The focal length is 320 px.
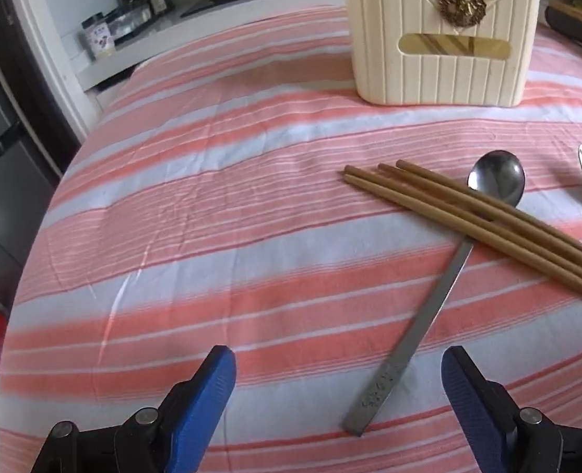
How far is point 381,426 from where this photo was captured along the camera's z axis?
4.29 inches

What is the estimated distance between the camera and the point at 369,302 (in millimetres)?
145

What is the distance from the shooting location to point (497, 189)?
0.521ft

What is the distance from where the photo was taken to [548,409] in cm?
9.0

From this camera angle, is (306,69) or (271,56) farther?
(271,56)

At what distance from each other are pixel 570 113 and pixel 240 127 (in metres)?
0.32

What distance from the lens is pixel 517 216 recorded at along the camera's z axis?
5.91 inches

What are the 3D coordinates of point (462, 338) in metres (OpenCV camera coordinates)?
(0.075, 0.045, 0.123)

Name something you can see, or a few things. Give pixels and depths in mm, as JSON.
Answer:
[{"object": "cream utensil holder", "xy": [441, 40], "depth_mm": 197}, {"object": "striped tabletop", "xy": [235, 244], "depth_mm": 186}, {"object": "flat-handled spoon", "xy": [444, 279], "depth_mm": 144}]

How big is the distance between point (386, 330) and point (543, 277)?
91 mm

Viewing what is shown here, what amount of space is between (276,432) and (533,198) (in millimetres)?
198

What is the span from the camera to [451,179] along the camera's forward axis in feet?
0.57

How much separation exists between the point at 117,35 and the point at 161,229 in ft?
2.37

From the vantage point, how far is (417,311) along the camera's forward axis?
13.7cm

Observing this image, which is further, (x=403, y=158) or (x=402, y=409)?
(x=403, y=158)

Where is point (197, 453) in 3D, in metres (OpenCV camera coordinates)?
(-0.029, 0.060, 0.074)

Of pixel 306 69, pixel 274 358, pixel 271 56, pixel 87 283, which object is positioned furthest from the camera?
pixel 271 56

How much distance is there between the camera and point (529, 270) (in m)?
0.13
